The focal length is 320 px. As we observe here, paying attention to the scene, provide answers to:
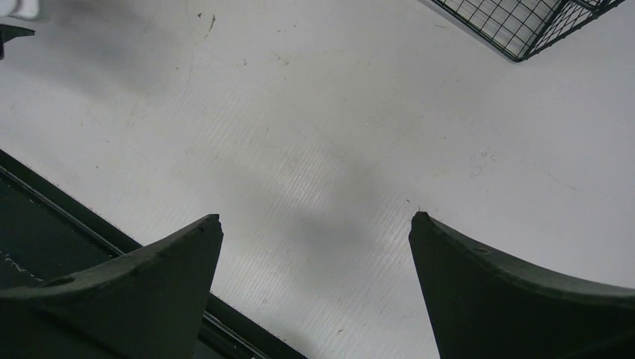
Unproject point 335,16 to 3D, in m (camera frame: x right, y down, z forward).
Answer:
(0.018, -0.168, 0.325)

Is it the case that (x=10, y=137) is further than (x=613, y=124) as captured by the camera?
Yes

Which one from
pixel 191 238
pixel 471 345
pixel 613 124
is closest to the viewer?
pixel 471 345

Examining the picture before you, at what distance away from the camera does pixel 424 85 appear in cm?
31.6

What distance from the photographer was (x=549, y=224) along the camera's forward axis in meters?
0.303

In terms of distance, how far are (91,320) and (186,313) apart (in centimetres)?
4.7

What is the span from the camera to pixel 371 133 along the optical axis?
318 millimetres

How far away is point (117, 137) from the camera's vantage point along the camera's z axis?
336 millimetres

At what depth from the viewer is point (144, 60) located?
13.28 inches

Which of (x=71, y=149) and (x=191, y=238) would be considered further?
(x=71, y=149)

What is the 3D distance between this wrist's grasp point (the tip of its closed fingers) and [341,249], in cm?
17.4

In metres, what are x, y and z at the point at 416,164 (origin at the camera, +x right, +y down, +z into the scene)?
(0.096, -0.018, 0.314)

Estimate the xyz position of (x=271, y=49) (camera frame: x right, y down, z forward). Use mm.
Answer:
(-47, -135, 328)

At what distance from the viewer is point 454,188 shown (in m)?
0.310

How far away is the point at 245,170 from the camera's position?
1.066ft

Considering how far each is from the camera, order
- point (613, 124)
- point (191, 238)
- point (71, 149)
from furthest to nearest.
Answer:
1. point (71, 149)
2. point (613, 124)
3. point (191, 238)

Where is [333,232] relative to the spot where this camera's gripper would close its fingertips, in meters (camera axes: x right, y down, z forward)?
(0.017, 0.031, 0.167)

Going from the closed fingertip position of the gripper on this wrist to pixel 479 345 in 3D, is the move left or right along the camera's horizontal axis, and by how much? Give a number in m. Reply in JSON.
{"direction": "right", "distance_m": 0.045}

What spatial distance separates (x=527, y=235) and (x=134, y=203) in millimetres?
390

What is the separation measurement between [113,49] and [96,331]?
36.7cm

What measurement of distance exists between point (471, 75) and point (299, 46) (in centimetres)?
17.3

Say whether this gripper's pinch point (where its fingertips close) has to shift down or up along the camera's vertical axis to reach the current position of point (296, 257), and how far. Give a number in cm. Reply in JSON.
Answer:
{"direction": "down", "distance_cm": 5.6}

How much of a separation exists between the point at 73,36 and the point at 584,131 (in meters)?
0.530

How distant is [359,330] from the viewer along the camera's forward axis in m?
0.311

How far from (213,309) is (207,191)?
118 millimetres

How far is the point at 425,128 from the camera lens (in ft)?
1.032

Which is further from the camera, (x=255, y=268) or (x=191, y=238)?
(x=255, y=268)
